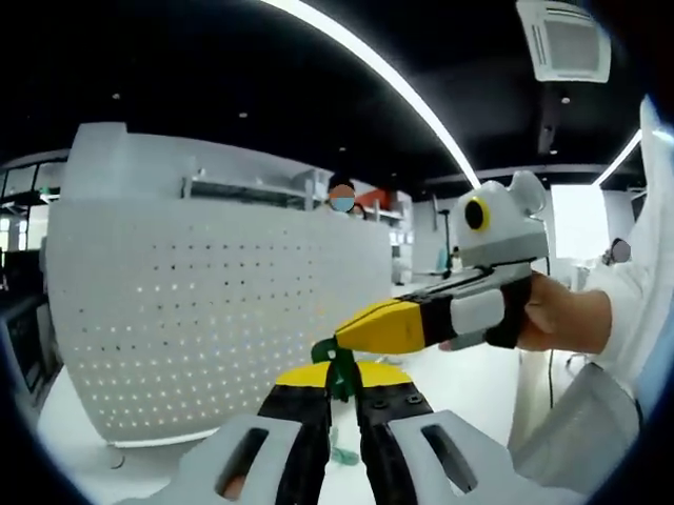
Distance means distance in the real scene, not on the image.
the spot at pixel [220, 185] to the spot at pixel [249, 192] dist - 0.41 m
lens-to-spot at pixel [212, 144] distance - 2.29 m
measured distance the spot at pixel [177, 167] to the spot at pixel [399, 257] - 4.29 m
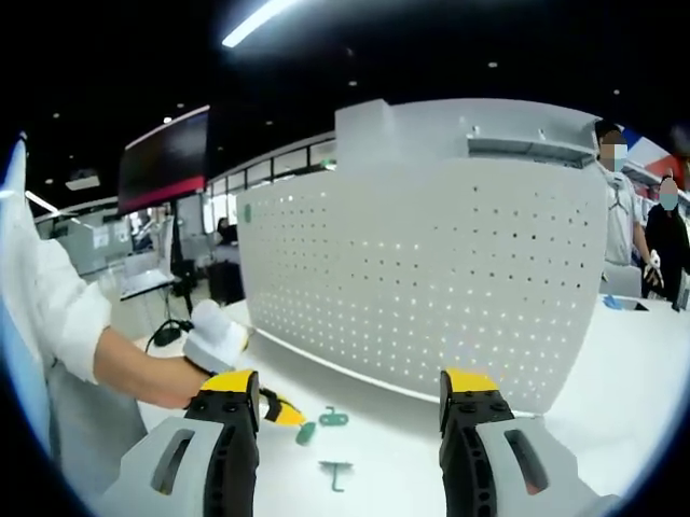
the spot at pixel [398, 423] to the spot at pixel [183, 212] dist - 5.75 m
lens-to-spot at pixel [354, 120] distance - 2.57 m
measured distance the spot at pixel [456, 155] to the spot at pixel [354, 120] - 1.39 m
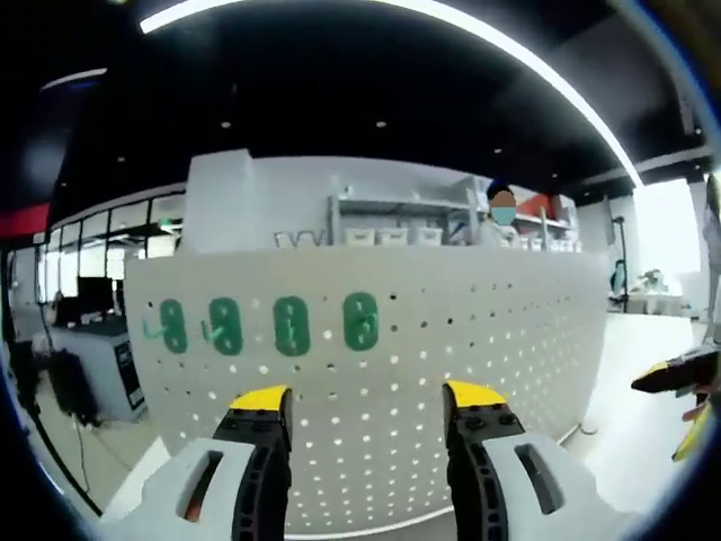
the spot at pixel [361, 173] to the spot at pixel [465, 174] dist - 1.56 m
lens-to-spot at pixel [367, 429] distance - 0.18 m
measured distance the spot at pixel [359, 329] to the spot at pixel [180, 310] - 0.14 m
